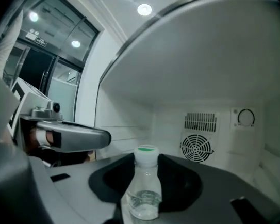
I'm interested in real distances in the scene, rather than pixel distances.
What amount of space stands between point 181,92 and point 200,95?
50mm

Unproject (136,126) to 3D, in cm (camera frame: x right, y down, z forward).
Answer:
(-1.1, 5.0, 26.3)

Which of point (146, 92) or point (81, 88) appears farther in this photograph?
point (81, 88)

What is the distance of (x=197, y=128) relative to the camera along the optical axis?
0.587ft

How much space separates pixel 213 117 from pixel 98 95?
0.994 feet

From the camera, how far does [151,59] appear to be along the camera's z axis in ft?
0.271

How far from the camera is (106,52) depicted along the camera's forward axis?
106.41 inches

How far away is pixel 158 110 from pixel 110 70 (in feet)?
0.714

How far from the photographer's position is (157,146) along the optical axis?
0.912ft

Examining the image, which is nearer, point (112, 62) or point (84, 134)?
point (84, 134)

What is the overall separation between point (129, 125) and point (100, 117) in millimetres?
92

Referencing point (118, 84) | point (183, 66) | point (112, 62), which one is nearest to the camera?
point (183, 66)

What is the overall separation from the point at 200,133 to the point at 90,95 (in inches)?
115.65

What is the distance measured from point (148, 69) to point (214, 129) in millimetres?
208

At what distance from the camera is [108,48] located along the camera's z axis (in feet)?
9.004

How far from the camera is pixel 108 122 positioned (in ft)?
0.671

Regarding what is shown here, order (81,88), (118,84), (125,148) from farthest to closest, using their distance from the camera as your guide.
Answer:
(81,88), (125,148), (118,84)

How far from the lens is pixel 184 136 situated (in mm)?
202

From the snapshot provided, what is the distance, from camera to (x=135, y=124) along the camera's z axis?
260mm

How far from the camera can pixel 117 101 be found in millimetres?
221

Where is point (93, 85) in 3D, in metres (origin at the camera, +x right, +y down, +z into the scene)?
(-1.619, -0.915, 2.428)

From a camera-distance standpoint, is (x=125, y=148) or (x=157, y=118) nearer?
(x=125, y=148)

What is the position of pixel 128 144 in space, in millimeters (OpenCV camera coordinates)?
(-40, 106, 240)
